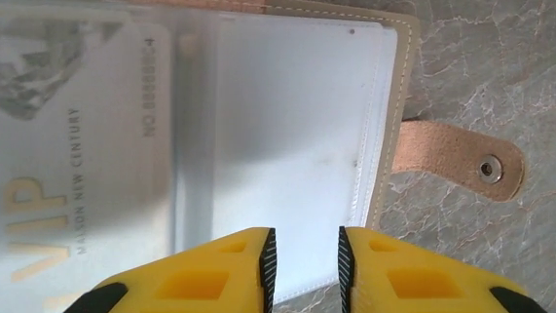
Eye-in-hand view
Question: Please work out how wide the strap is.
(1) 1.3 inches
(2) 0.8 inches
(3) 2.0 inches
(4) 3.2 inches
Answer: 2

